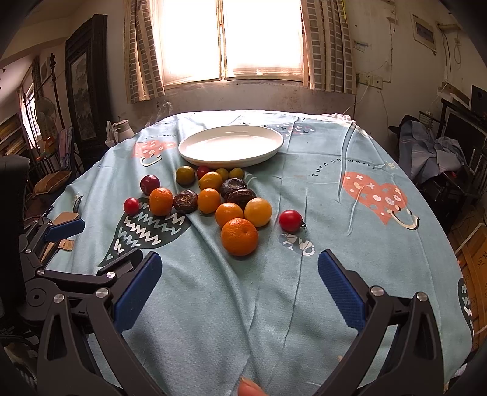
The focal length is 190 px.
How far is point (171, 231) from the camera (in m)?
0.26
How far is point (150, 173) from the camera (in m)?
0.40
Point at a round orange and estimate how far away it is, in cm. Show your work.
Position in the image: (239, 237)
Edges: (227, 222), (251, 252)
Span in pixels = √((251 − 227)² + (252 − 222)²) = 38 px
Real span ≈ 4.5 cm
Depth = focal length × real span / span in pixels = 190 × 4.5 / 38 = 22.5 cm
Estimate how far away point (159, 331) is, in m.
0.13
